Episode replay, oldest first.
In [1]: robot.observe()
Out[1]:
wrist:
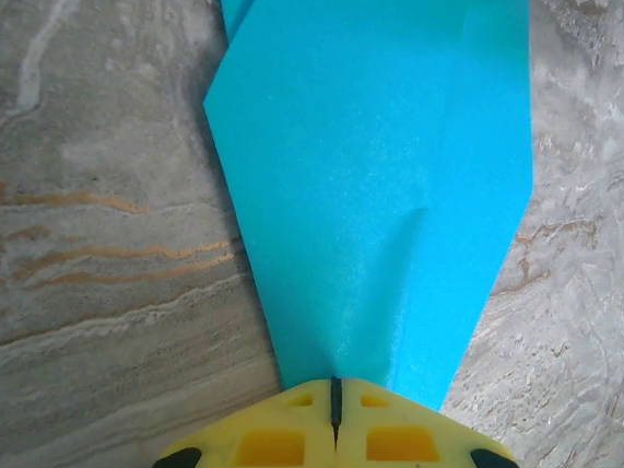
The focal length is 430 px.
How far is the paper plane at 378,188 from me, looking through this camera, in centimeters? 8.8
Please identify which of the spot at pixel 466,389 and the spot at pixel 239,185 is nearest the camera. spot at pixel 239,185
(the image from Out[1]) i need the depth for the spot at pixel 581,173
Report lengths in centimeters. 15.2
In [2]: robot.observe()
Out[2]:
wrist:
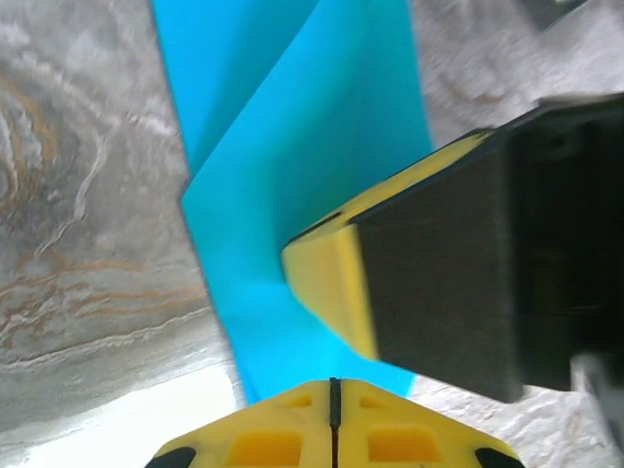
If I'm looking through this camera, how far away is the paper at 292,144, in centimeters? 13.3
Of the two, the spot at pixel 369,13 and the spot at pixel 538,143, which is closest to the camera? spot at pixel 538,143
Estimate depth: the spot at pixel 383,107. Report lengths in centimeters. 15.2
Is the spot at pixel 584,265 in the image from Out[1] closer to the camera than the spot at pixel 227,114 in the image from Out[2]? Nope.
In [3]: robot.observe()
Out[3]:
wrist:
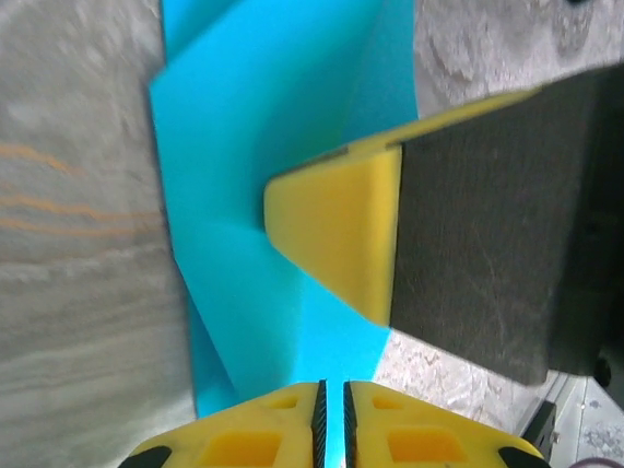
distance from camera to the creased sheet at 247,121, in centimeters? 10.0
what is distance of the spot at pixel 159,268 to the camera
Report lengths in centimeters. 9.0
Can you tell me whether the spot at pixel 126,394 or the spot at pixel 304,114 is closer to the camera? spot at pixel 126,394
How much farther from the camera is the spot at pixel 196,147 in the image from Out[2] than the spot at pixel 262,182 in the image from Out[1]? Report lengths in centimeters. 4.3
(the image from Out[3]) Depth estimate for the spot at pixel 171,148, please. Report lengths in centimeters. 8.8
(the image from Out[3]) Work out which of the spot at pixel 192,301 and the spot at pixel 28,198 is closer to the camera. spot at pixel 28,198
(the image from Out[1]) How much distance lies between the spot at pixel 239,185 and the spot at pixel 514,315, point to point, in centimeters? 10.9
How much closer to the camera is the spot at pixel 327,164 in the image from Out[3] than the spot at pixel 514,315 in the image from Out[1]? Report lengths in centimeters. 4.9
